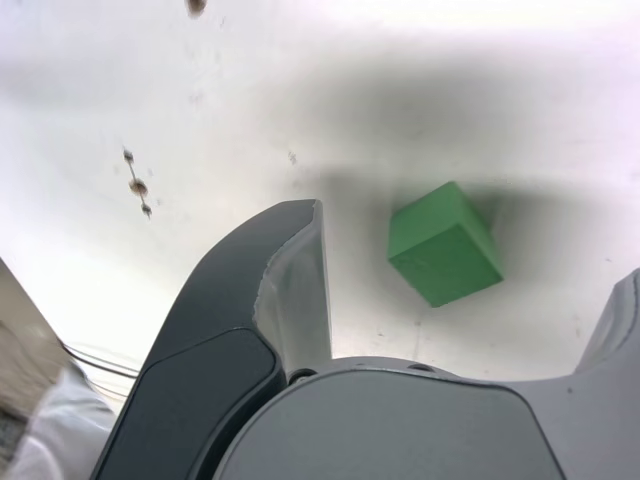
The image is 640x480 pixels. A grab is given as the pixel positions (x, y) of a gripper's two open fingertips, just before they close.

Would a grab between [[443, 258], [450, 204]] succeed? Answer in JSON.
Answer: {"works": false, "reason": "too_narrow"}

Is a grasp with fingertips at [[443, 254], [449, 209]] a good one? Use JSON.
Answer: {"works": false, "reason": "too_narrow"}

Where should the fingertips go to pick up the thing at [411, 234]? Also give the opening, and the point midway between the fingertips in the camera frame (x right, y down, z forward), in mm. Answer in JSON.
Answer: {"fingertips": [[364, 203], [522, 253]], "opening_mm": 87, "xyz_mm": [67, -6, 205]}

